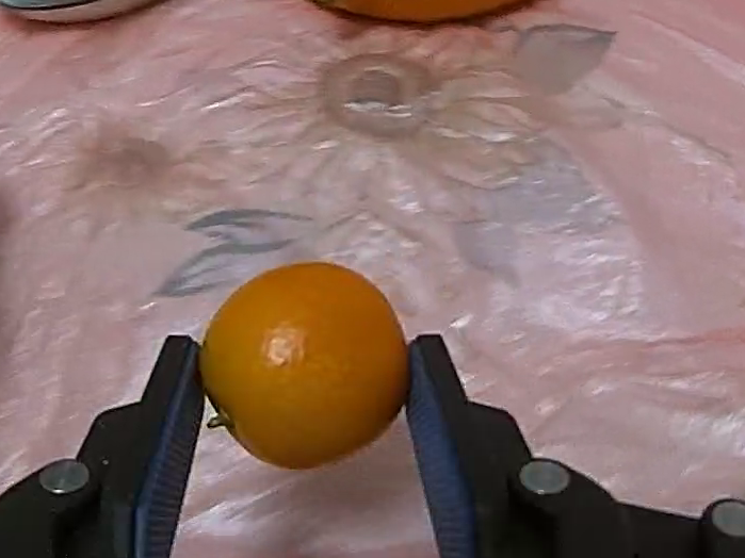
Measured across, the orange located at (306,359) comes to 3.4 cm.
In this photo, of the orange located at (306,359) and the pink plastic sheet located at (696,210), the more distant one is the pink plastic sheet.
